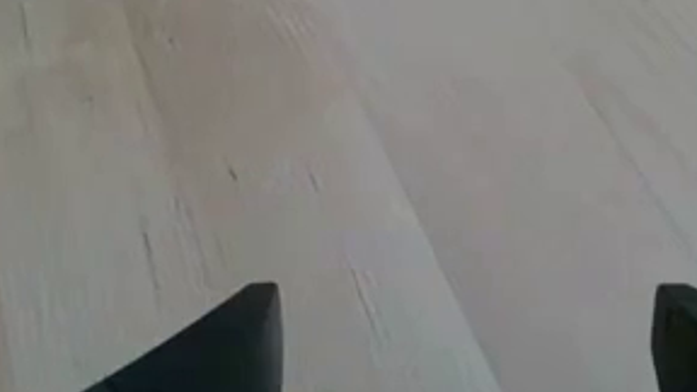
[INFO] distance from camera to the surface at (141, 325): 171 millimetres
[INFO] the surface at (398, 306) distance from viewpoint: 161 millimetres
[INFO] range to the surface at (37, 3): 223 millimetres
[INFO] the surface at (146, 165) depth estimate: 191 millimetres
